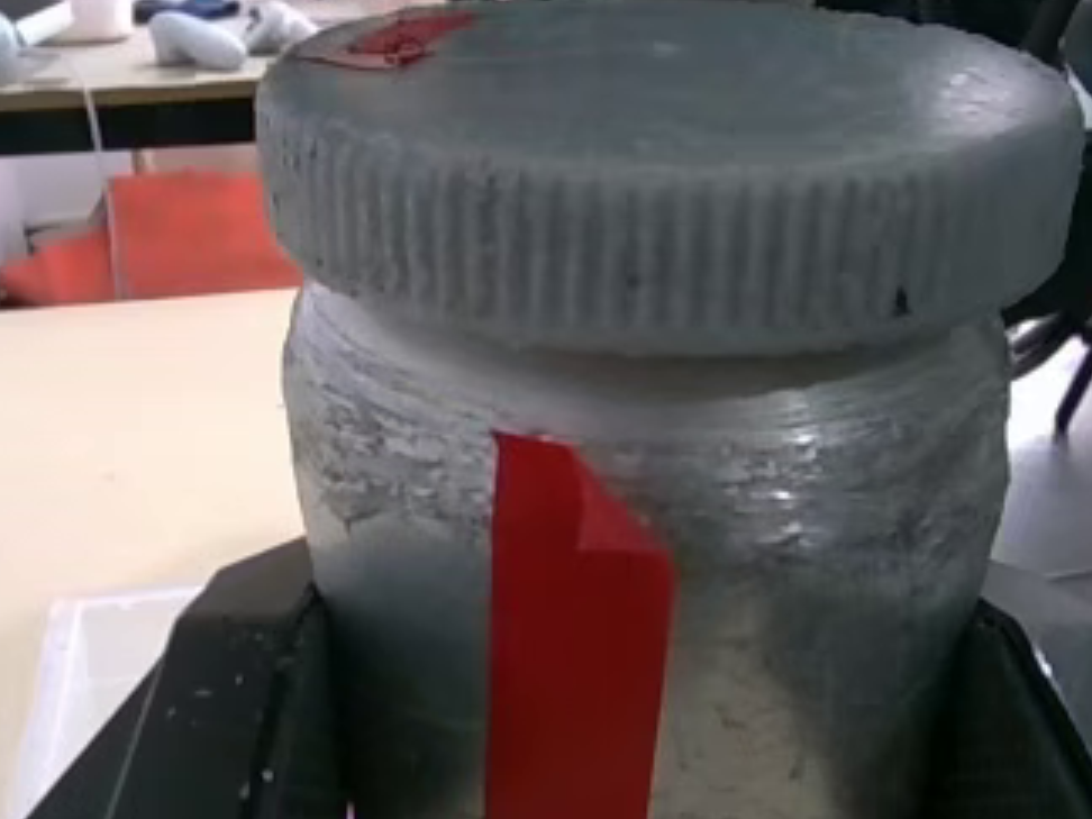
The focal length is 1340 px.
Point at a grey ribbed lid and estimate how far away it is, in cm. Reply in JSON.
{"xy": [675, 153], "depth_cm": 6.2}
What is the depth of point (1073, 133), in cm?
7.0
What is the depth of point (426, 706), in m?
0.077
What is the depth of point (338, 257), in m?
0.068
